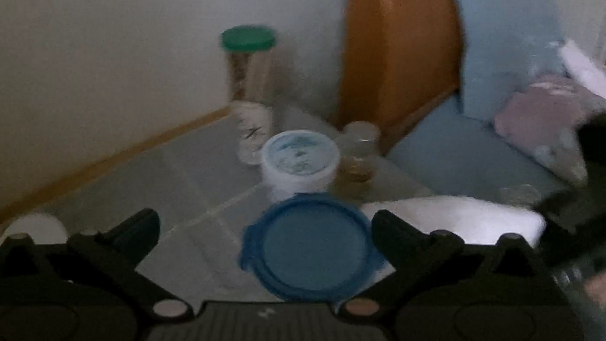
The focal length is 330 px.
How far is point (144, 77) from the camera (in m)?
0.448
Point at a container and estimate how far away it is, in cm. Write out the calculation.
Location: (299, 161)
Edges: (262, 170), (339, 154)
Span in pixels = sqrt((339 - 262)**2 + (170 - 154)**2) = 79 px
Physical span ~ 9.3 cm
Depth = focal length * physical span / span in pixels = 330 * 9.3 / 79 = 38.8 cm
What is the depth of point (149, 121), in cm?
48.7
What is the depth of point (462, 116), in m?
0.720
